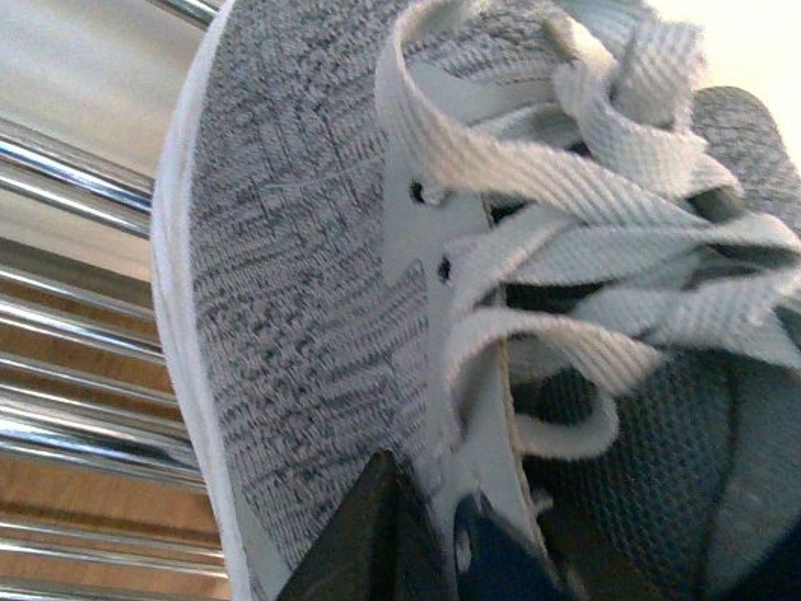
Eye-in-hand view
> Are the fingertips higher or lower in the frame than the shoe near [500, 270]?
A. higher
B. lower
B. lower
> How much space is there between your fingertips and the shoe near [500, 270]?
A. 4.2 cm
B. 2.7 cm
A. 4.2 cm
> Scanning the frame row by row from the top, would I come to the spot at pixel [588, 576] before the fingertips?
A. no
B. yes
A. no
